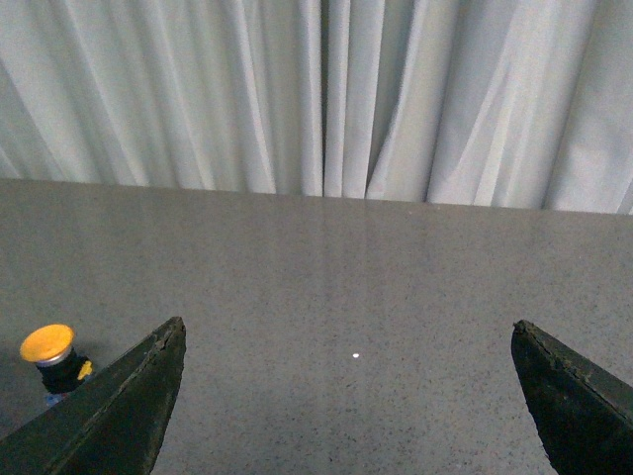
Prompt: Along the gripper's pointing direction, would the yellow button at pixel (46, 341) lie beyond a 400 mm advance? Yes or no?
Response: no

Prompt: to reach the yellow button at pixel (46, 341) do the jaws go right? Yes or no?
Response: no

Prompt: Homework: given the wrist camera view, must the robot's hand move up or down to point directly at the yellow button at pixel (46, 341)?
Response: down

